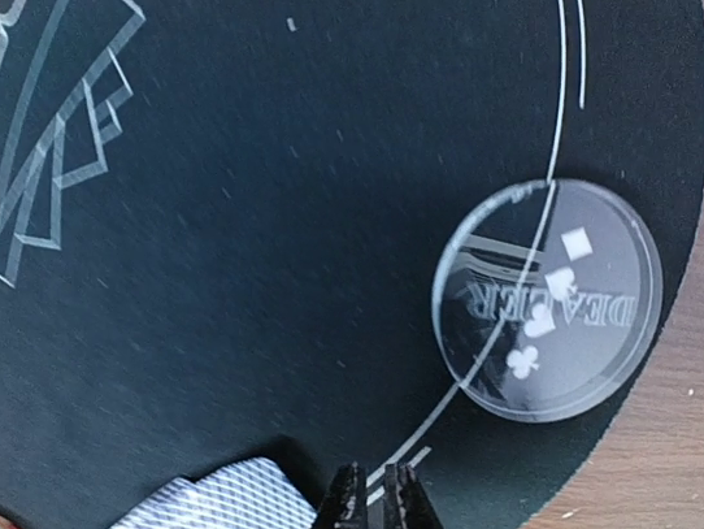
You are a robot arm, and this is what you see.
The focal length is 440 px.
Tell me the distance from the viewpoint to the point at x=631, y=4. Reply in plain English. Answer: Looking through the camera, the point at x=631, y=4 is about 3.6 in away.
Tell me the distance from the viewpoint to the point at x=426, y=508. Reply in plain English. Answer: Looking through the camera, the point at x=426, y=508 is about 2.9 in away.
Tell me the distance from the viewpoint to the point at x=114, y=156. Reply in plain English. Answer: Looking through the camera, the point at x=114, y=156 is about 4.1 in away.
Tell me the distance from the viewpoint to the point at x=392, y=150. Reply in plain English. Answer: Looking through the camera, the point at x=392, y=150 is about 4.0 in away.
